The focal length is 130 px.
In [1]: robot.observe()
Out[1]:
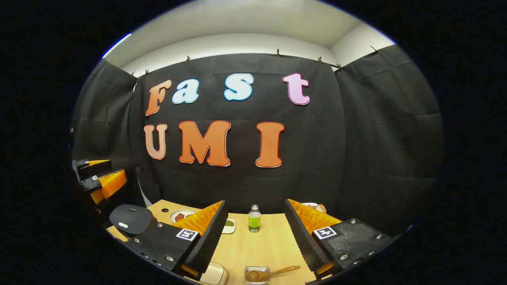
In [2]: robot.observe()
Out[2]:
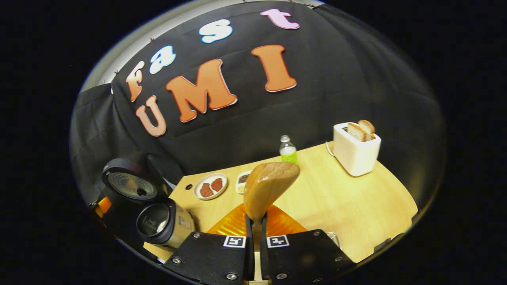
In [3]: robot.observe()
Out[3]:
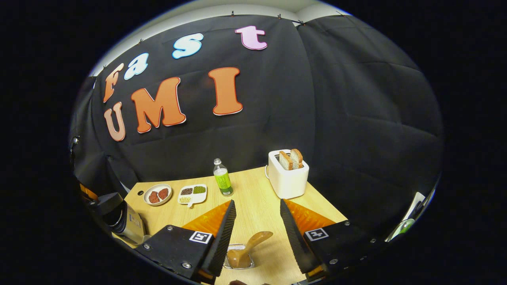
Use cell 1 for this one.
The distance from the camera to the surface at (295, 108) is 77.1 centimetres.
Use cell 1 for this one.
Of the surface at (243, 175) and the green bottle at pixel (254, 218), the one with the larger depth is the surface at (243, 175).
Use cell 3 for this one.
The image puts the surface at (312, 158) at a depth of 88.9 centimetres.
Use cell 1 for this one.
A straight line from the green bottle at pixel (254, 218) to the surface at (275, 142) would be 50.4 centimetres long.
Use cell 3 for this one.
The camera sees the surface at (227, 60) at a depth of 54.8 centimetres.
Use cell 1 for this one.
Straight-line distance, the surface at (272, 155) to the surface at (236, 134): 26.4 centimetres.
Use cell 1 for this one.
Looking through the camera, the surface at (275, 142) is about 76.5 centimetres away.
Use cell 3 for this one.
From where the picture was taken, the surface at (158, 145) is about 61.2 centimetres away.
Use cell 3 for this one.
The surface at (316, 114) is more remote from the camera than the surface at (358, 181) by 24.1 centimetres.
